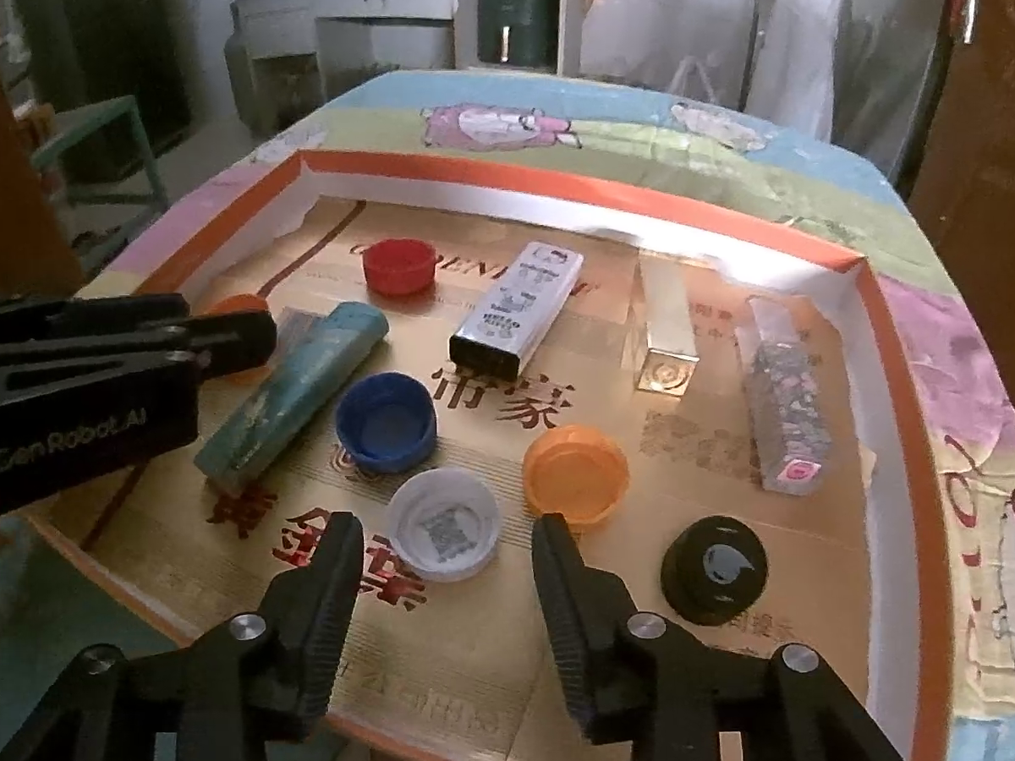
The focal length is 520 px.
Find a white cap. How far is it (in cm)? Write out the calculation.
Location: (444, 520)
Edges: (410, 478), (479, 569)
Size in pixels = √((479 − 410)² + (569 − 478)²) = 114 px
Physical size ≈ 3.1 cm
Distance from the camera = focal length × physical size ÷ size in pixels = 520 × 3.1 ÷ 114 = 14.1 cm
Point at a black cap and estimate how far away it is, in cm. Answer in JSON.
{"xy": [712, 577], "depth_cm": 11.7}
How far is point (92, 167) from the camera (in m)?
1.836
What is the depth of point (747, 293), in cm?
20.7
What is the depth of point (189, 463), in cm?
16.4
